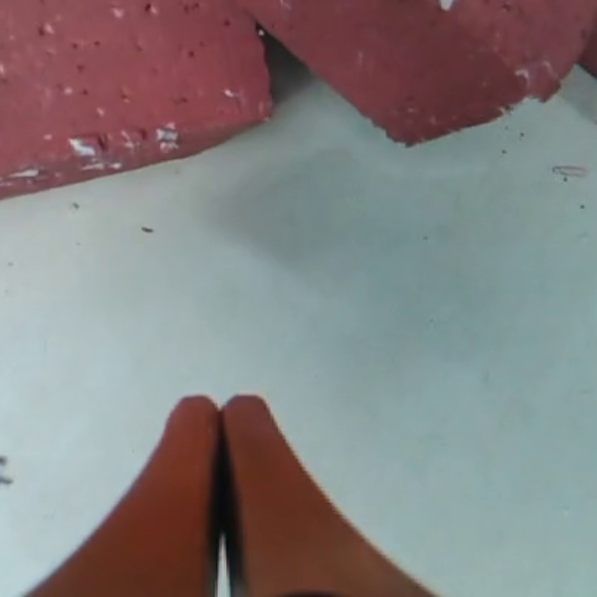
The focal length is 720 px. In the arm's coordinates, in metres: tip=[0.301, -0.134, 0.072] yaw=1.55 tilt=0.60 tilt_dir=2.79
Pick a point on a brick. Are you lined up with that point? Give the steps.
Brick: pixel (19, 102)
Where the gripper would land if lowered vertically: (150, 436)
Error right in the picture ≈ -0.038 m
Error up in the picture ≈ 0.074 m
Picture right, in the arm's axes = (cos(yaw), sin(yaw)) = (cos(1.55), sin(1.55)) = (0.021, 1.000)
Picture up, in the arm's axes = (-sin(yaw), cos(yaw)) = (-1.000, 0.021)
Move = error right · picture right + error up · picture up = -0.038 · (0.021, 1.000) + 0.074 · (-1.000, 0.021) = (-0.075, -0.036) m
Target = tip + move = (0.301, -0.134) + (-0.075, -0.036) = (0.226, -0.170) m
Length of the move = √((-0.075)² + (-0.036)²) = 0.083 m
Lined up (within 0.02 m)? 0.083 ≥ 0.02, so no
